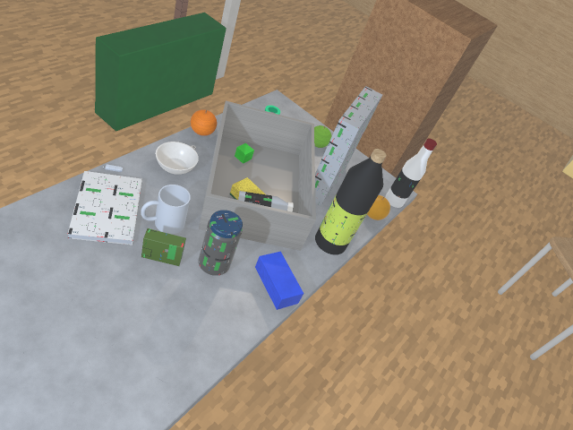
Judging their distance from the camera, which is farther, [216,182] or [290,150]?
[290,150]

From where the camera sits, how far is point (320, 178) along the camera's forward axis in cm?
131.0

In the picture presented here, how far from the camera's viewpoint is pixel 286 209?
1.209 metres

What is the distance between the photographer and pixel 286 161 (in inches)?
56.99

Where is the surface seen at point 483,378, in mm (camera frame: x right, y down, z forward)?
(910, 757, 2264)

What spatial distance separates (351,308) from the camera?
2.317m

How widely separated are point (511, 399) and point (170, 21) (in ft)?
8.411

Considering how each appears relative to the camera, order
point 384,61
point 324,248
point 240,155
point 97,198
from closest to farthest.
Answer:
point 97,198
point 324,248
point 240,155
point 384,61

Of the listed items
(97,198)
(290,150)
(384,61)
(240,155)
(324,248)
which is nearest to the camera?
(97,198)

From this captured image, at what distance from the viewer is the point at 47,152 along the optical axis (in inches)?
95.38

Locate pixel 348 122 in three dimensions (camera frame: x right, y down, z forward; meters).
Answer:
(0.150, -0.224, 1.180)

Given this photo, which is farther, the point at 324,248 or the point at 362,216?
the point at 324,248

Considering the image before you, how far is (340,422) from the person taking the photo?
192.9cm

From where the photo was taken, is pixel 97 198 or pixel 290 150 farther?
pixel 290 150

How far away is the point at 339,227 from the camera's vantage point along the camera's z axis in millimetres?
1186

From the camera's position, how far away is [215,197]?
110.6cm

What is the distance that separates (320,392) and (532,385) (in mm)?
1084

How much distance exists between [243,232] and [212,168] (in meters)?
0.170

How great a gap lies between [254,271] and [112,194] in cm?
38.4

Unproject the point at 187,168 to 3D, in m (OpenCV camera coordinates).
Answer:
(-0.254, -0.119, 1.257)

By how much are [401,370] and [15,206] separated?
1.706m

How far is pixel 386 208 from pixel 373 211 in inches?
1.42

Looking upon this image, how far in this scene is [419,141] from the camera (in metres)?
2.751
